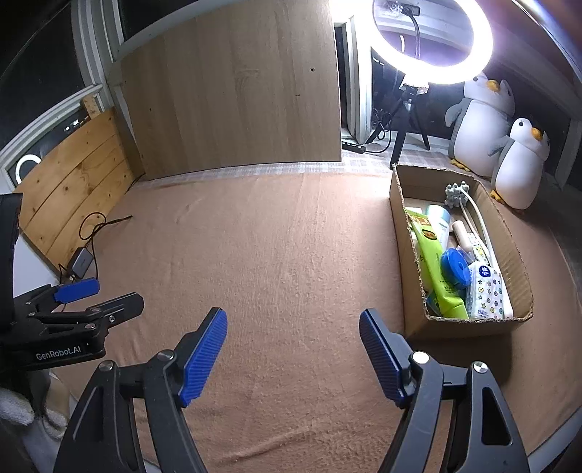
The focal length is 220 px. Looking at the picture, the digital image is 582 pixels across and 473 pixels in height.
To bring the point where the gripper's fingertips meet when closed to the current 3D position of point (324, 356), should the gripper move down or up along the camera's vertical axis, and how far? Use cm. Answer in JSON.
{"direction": "down", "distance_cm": 7.4}

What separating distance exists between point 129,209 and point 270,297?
1.588 feet

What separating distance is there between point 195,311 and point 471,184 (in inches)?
19.19

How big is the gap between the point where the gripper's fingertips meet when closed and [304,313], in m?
0.131

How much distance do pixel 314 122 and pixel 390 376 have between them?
1.528ft

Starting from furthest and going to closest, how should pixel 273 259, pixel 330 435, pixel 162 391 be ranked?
pixel 273 259, pixel 330 435, pixel 162 391

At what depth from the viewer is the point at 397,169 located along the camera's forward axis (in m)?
0.319

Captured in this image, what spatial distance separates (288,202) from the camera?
1.264 ft

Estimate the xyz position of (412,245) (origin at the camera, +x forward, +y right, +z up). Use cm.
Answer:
(21.5, 12.9, 0.8)

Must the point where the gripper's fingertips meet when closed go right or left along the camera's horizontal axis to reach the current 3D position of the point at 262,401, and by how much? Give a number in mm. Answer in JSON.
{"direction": "left", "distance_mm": 32}

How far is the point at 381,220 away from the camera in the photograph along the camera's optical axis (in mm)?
331

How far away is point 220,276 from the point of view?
303 millimetres

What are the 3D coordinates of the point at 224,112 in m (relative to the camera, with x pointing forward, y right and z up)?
(0.419, -0.150, 0.314)

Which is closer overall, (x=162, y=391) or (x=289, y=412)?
(x=162, y=391)

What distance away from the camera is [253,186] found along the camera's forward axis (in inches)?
17.07

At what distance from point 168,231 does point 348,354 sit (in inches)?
14.63

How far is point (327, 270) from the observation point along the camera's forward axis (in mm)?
287

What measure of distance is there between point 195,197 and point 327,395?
435mm

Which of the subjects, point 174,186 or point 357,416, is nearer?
point 357,416

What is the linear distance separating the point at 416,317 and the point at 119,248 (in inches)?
20.97

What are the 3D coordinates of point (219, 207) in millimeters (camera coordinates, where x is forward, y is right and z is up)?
(404, -136, 85)

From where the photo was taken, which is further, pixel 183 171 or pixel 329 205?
pixel 183 171

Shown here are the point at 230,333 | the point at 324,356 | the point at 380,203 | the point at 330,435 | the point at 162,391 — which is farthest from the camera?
the point at 380,203

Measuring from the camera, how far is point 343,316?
9.65 inches

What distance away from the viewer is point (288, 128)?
1.404 ft

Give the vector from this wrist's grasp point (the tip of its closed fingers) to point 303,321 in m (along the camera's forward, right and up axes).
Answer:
(0.119, 0.013, -0.042)

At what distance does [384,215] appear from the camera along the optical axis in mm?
337
